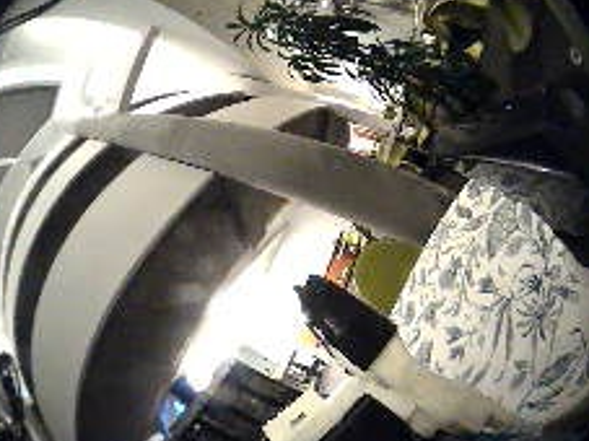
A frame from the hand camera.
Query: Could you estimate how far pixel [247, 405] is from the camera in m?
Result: Approx. 2.67 m
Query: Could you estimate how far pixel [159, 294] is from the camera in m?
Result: Approx. 1.76 m
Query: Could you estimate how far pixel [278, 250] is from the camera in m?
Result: Approx. 5.81 m
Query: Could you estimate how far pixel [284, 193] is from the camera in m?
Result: Approx. 1.80 m
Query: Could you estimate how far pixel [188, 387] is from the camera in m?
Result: Approx. 2.81 m
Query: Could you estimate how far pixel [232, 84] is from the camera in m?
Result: Approx. 5.04 m
